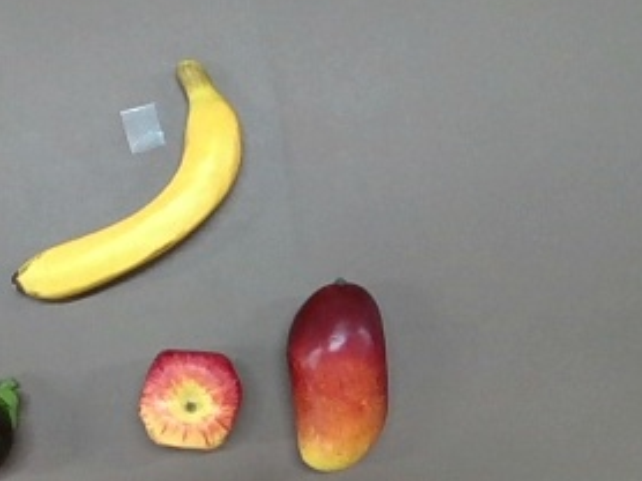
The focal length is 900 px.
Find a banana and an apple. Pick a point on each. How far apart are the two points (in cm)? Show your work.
Banana: pixel (151, 206), depth: about 57.9 cm
Apple: pixel (190, 403), depth: about 55.7 cm
Offset in the image plane: about 12.7 cm
Depth offset = 57.9 - 55.7 = 2.2 cm
Distance = sqrt(offset in the image plane^2 + depth offset^2) = sqrt(12.7^2 + 2.2^2) = 12.9 cm
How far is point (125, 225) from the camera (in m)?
0.577
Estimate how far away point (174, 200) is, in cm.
57.5
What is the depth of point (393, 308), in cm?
61.1
